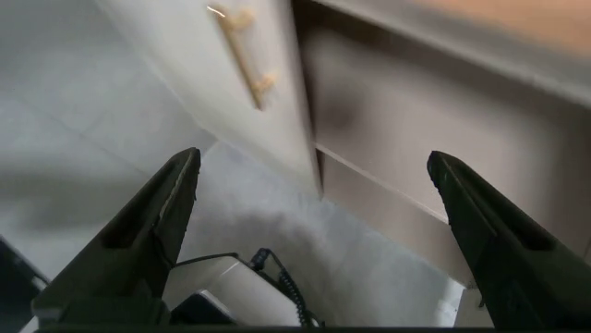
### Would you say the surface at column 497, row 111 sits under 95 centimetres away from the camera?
yes

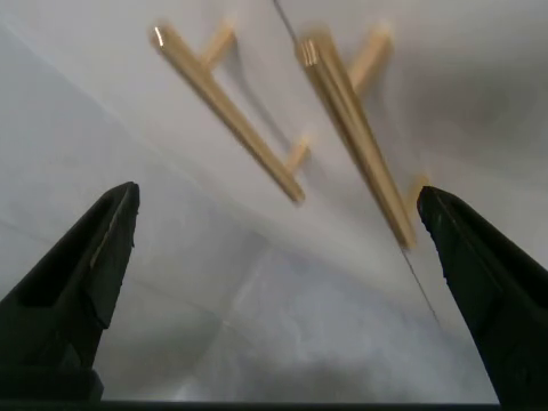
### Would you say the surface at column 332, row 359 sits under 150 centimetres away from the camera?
yes

